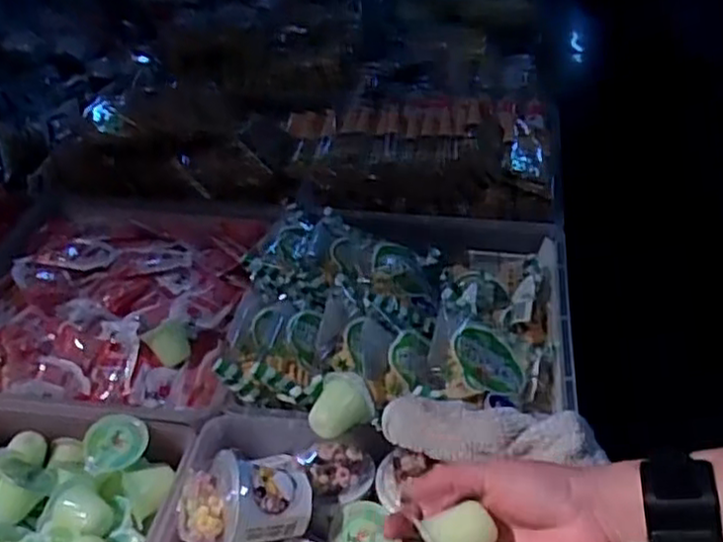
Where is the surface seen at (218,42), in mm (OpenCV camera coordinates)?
(-220, -352, 1096)

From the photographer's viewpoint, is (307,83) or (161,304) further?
(307,83)

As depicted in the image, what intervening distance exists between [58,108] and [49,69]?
123mm

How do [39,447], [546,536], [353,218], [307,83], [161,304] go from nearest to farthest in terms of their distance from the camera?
[546,536], [39,447], [161,304], [353,218], [307,83]

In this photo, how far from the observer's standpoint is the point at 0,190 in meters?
0.831

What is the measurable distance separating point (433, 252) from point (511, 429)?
1.081 ft

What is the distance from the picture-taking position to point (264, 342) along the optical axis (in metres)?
0.611

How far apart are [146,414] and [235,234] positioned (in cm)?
27.5

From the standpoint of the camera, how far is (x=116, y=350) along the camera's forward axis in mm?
652

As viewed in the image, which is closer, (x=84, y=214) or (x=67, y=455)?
(x=67, y=455)

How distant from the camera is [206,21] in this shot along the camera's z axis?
109.4 cm

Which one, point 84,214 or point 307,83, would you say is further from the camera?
point 307,83

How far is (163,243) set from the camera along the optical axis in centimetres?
78.5

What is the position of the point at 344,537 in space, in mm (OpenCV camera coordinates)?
(-12, 190, 508)

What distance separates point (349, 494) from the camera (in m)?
0.523

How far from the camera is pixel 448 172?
0.791 meters

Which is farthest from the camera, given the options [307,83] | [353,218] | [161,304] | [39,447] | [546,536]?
[307,83]

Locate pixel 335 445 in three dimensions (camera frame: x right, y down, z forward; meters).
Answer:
(-0.020, 0.135, 0.551)

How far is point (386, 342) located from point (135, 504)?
9.65 inches

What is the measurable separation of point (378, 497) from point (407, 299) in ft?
0.709

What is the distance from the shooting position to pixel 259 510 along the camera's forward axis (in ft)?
1.550

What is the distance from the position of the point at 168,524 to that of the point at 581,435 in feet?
0.963

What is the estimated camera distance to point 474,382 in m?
0.593
